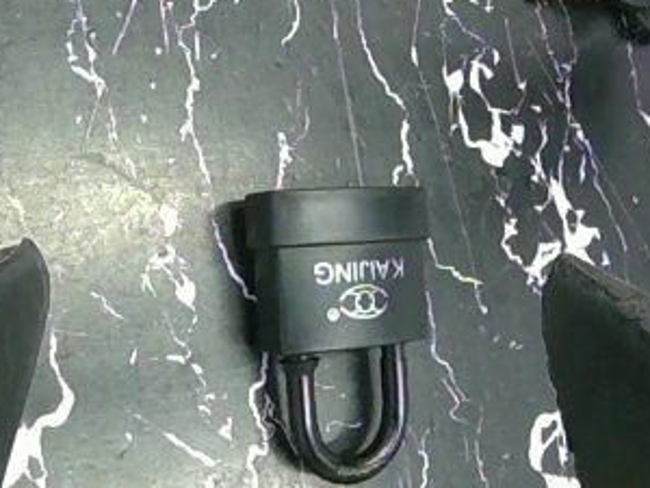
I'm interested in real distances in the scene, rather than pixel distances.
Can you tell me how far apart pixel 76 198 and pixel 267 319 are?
64 mm

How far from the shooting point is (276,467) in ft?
0.859

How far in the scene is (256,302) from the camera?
10.34 inches

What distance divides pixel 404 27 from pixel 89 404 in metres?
0.168

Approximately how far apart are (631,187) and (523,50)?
0.076 metres

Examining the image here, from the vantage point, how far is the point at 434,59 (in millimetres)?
309

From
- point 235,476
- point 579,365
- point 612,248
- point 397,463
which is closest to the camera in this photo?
point 579,365

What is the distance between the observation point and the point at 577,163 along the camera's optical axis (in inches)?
13.46

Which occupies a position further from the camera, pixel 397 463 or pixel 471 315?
pixel 471 315

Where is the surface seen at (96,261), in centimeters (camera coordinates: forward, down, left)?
(23.9, 0.5, 6.4)

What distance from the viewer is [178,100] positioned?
255 mm

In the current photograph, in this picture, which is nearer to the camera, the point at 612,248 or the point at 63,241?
the point at 63,241

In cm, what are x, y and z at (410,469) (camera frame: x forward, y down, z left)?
(28.6, 7.3, -2.8)

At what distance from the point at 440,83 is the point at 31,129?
0.149 meters

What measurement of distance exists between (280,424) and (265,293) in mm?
43

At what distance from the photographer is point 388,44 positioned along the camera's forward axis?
29.9cm

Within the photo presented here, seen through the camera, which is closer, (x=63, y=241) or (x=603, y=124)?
(x=63, y=241)

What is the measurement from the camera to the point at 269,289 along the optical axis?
248mm

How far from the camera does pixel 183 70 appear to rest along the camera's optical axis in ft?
0.844

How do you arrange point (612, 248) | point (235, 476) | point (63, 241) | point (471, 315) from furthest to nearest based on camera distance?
point (612, 248) → point (471, 315) → point (235, 476) → point (63, 241)

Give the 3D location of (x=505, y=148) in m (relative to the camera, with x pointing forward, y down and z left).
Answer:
(0.322, -0.036, -0.068)

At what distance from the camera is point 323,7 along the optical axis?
28.6cm

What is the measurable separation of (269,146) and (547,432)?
14.8cm
